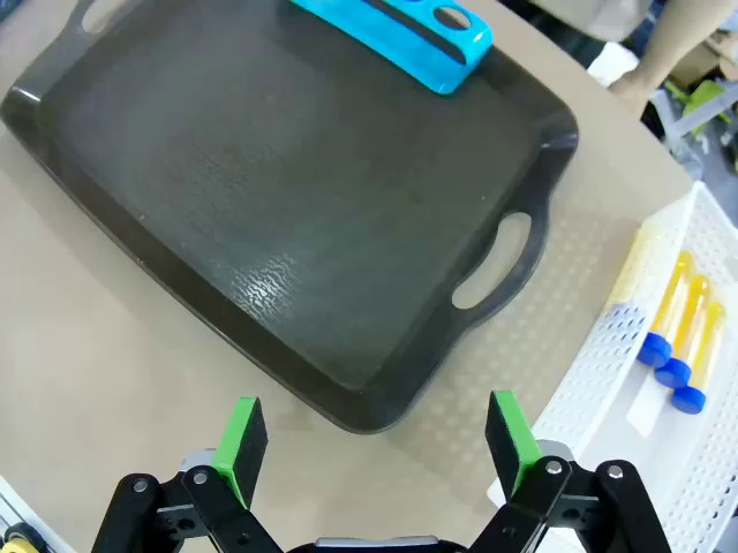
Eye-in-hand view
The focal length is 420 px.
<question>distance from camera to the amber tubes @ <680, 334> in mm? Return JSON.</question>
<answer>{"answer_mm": 274}</answer>
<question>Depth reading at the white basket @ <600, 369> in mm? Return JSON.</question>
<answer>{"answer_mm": 238}</answer>
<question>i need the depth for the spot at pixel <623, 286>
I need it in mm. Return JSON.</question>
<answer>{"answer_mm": 279}</answer>
